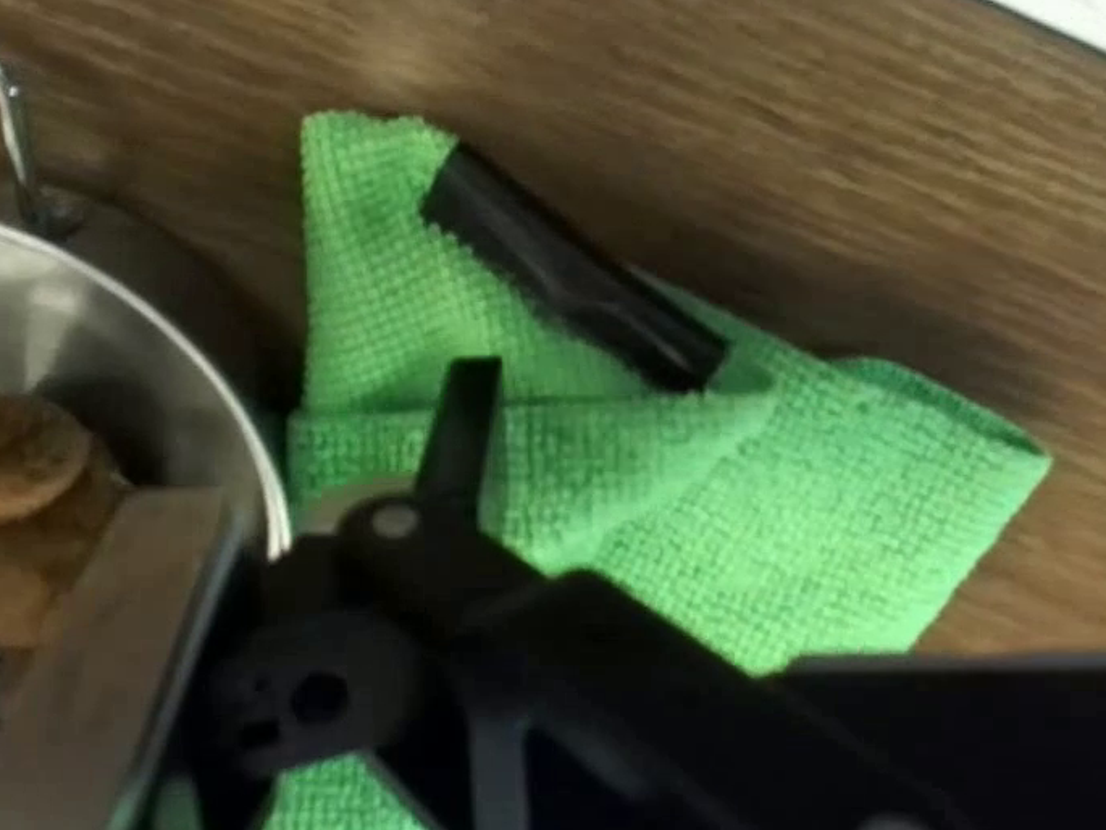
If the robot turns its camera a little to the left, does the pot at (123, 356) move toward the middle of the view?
yes

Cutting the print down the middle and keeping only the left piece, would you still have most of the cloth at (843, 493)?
no

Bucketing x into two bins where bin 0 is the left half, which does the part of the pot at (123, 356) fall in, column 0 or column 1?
column 0

